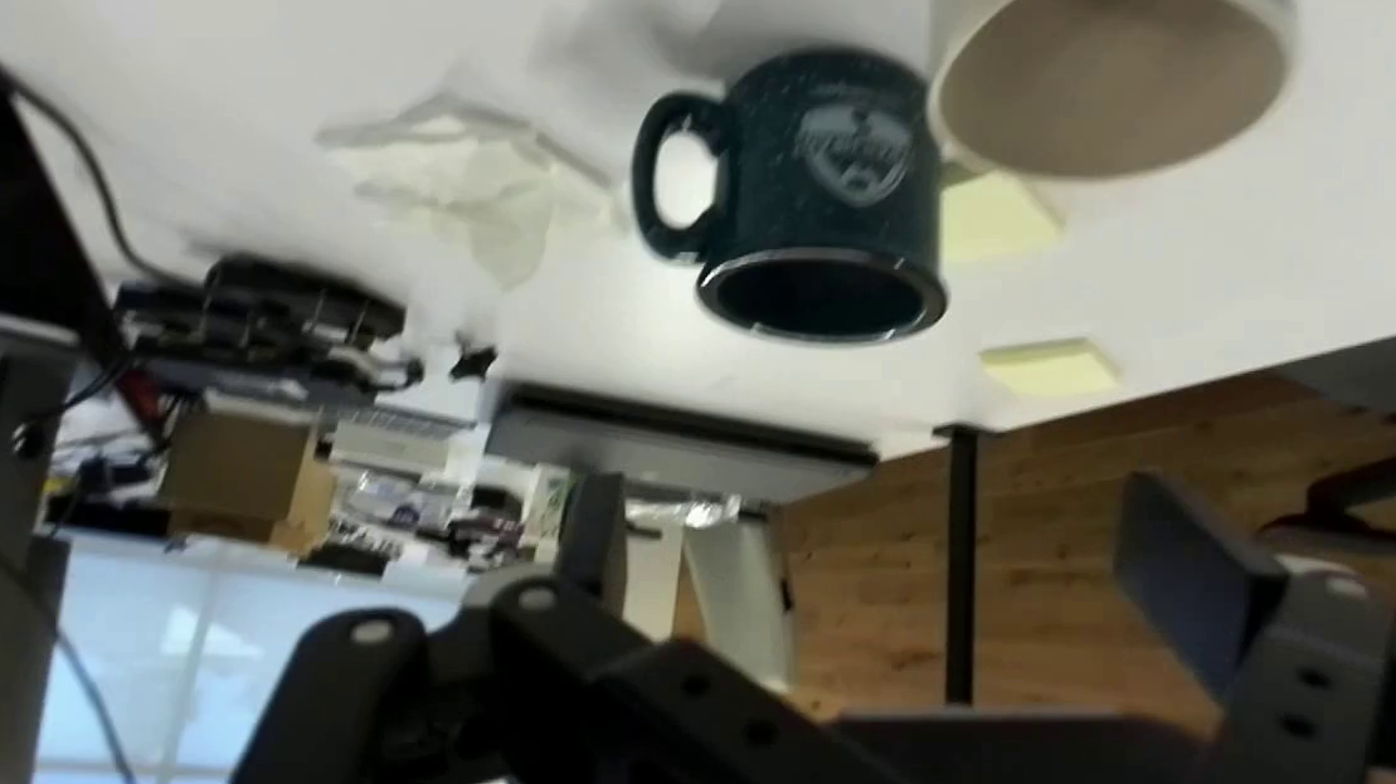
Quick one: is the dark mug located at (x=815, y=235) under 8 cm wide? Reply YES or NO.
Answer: NO.
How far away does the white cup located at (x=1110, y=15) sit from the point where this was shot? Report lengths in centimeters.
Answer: 33.7
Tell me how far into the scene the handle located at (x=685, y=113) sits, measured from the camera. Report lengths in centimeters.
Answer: 37.6
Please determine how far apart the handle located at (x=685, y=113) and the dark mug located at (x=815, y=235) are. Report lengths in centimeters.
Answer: 8.6
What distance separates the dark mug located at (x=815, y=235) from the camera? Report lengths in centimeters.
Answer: 33.2
